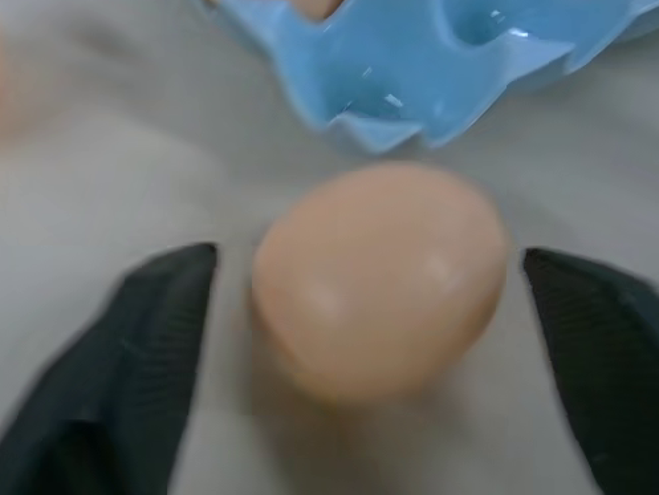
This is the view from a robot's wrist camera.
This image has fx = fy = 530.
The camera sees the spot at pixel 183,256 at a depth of 9.3 cm.
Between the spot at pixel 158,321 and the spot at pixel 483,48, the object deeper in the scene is the spot at pixel 483,48.
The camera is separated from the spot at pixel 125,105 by 13.5 cm.
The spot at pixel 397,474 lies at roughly 9.0 cm from the camera.
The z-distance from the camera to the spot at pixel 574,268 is 8.6 cm.
